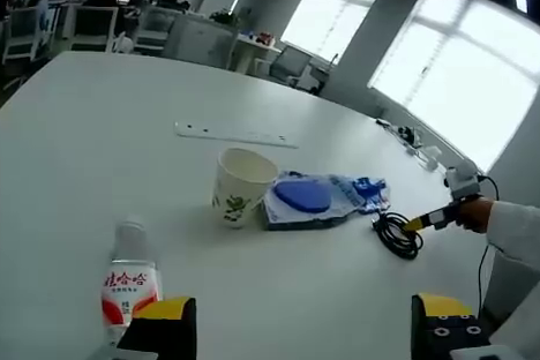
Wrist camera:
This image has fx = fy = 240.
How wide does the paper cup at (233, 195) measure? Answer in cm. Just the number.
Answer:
5.9
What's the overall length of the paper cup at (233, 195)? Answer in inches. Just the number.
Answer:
3.5
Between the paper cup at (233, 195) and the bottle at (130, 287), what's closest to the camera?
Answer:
bottle
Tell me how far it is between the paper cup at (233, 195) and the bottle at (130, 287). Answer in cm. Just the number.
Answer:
15.2
